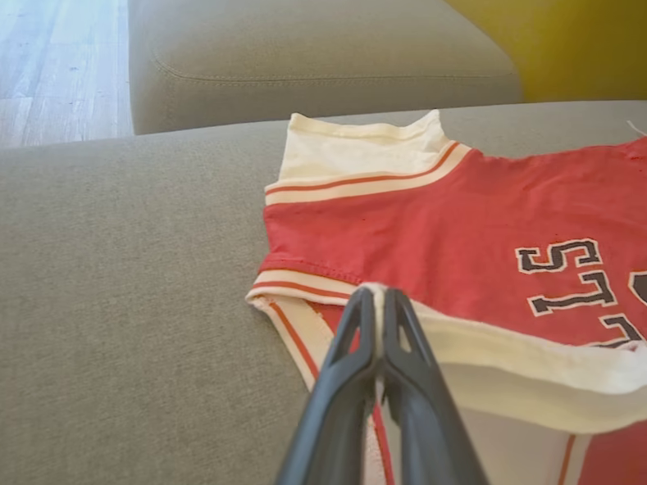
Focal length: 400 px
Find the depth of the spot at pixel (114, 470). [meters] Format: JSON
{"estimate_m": 0.159}
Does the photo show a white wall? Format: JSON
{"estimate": false}
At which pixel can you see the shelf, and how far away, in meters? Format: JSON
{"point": null, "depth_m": null}
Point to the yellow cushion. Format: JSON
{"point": [572, 20]}
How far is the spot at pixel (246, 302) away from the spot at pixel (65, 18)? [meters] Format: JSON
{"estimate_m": 1.612}
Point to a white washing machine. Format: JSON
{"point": null}
